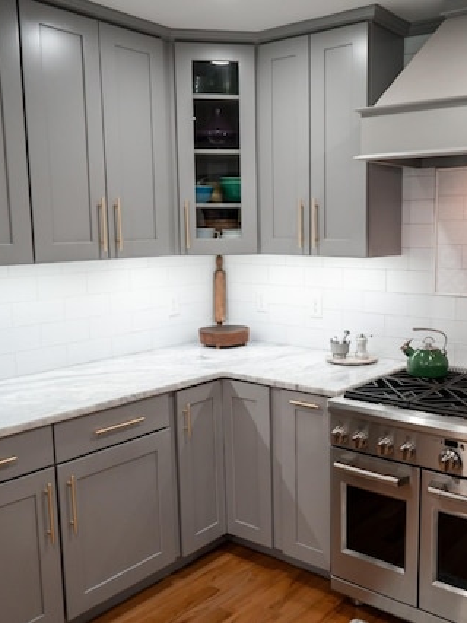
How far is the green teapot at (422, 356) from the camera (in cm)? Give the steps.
Edge pixels: (424, 327), (424, 378)
Physical size ≈ 22.6 cm
Size in pixels = 378 - 327 = 51 px
Focal length ≈ 640 px
Depth = focal length * physical size / size in pixels = 640 * 22.6 / 51 = 283.6 cm
